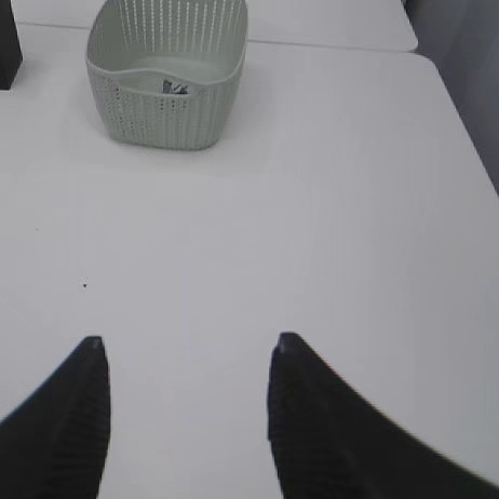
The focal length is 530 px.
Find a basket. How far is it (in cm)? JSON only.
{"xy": [164, 58], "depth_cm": 66.6}
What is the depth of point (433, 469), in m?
0.069
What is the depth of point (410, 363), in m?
0.409
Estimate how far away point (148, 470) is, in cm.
34.9
